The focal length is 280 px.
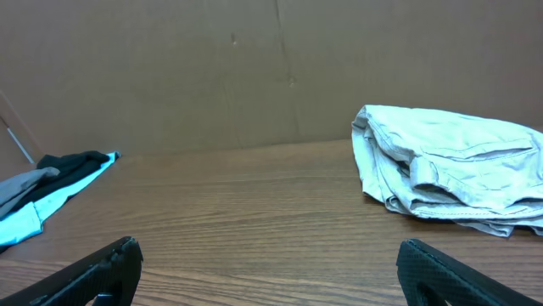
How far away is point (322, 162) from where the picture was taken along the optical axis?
542 mm

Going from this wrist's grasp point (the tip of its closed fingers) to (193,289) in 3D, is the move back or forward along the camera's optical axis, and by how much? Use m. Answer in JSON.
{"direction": "forward", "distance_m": 0.228}

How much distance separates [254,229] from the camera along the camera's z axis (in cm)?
40.2

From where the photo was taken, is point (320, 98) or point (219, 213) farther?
point (320, 98)

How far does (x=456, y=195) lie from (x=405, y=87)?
0.293 m

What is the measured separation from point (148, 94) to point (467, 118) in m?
0.671

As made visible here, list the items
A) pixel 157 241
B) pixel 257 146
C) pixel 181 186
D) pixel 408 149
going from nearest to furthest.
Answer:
pixel 408 149
pixel 157 241
pixel 181 186
pixel 257 146

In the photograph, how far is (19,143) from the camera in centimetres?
87.1

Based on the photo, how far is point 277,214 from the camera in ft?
1.387

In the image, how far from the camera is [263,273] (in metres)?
0.326

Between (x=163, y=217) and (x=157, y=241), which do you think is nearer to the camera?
(x=157, y=241)

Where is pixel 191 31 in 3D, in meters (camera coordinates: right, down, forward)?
(-0.165, -0.255, 0.580)

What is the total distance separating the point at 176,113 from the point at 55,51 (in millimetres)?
329

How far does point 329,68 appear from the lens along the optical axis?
22.32 inches

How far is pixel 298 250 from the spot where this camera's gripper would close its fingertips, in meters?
0.272

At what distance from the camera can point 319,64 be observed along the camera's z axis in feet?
1.857

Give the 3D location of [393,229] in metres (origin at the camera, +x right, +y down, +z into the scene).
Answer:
(0.159, 0.100, 0.350)

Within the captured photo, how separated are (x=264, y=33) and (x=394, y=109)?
0.293 meters

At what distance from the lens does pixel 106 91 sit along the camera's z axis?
0.694 metres

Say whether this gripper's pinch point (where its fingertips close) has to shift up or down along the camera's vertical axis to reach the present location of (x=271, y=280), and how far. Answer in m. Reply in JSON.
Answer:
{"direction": "down", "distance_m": 0.113}

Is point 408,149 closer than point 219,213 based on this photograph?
Yes

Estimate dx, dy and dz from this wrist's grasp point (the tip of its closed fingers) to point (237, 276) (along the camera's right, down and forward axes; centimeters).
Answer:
(-3.7, 11.4, 23.3)

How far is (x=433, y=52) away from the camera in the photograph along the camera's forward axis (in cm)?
51.6

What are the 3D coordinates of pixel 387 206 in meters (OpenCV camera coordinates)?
(0.165, 0.077, 0.382)

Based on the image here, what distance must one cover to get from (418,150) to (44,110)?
93.4cm

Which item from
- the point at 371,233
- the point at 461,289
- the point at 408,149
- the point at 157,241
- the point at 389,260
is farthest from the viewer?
the point at 157,241

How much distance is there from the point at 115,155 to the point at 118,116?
12.2cm
